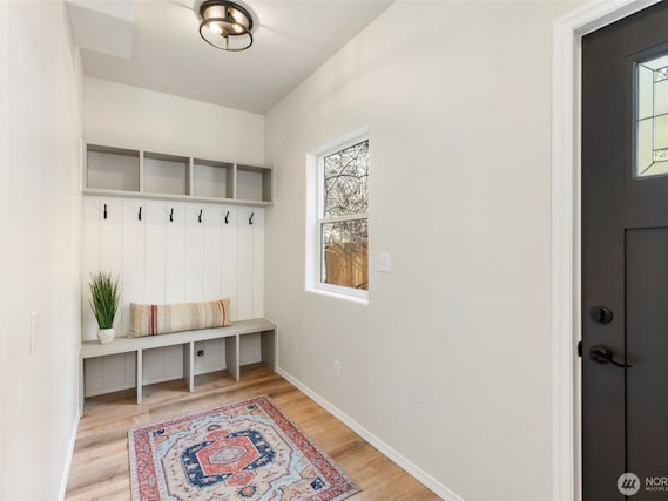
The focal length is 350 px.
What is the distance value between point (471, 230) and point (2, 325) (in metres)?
1.63

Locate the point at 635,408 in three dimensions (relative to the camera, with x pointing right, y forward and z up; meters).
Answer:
(1.05, 1.16, -0.55)

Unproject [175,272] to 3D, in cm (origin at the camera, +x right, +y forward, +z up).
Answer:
(-153, 346, -22)

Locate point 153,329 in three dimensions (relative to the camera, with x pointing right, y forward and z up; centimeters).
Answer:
(-160, 318, -70)

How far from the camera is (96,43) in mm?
2137

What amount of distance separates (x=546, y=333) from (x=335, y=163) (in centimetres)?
208

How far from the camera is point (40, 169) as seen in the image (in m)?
1.26

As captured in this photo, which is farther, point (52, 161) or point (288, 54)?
point (288, 54)

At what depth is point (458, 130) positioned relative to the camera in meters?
1.70

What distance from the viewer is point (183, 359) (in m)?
3.45

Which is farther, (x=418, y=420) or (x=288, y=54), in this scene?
(x=288, y=54)

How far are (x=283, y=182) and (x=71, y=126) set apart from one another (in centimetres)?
167

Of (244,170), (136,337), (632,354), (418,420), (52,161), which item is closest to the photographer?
(632,354)

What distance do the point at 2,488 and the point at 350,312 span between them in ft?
6.15

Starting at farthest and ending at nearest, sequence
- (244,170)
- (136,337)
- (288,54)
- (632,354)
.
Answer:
(244,170)
(136,337)
(288,54)
(632,354)

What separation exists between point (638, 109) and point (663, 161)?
0.20m

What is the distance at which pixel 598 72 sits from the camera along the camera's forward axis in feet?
4.04

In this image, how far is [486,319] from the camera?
1572 millimetres

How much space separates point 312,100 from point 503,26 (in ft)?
5.70

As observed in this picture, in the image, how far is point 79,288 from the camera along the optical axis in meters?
2.81

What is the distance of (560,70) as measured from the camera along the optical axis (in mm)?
1281

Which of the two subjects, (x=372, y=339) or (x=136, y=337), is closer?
(x=372, y=339)

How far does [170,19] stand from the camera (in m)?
2.28
